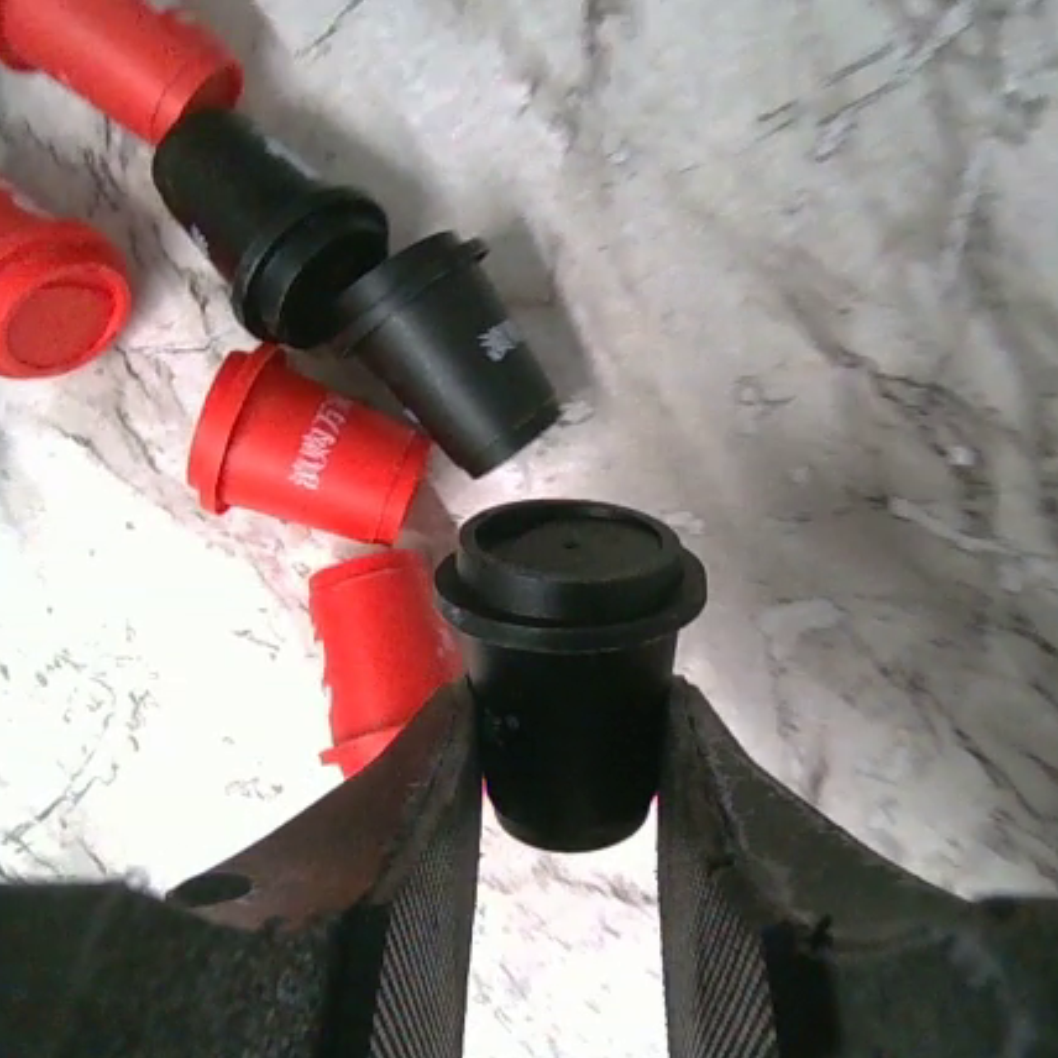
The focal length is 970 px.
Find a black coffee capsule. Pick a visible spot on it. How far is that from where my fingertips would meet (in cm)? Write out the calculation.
Where the fingertips would meet: at (549, 711), depth ≈ 14.9 cm
Black coffee capsule: at (287, 236), depth ≈ 17.8 cm
Ahead = object depth - fingertip depth = 17.8 - 14.9 = 2.9 cm
Right of the fingertips ≈ -4.9 cm
Down from the fingertips ≈ -8.4 cm
Distance = √(ahead² + right² + down²) = √(2.9² + (-4.9)² + (-8.4)²) = 10.1 cm
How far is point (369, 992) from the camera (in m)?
0.063
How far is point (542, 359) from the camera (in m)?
0.211
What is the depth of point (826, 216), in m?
0.205
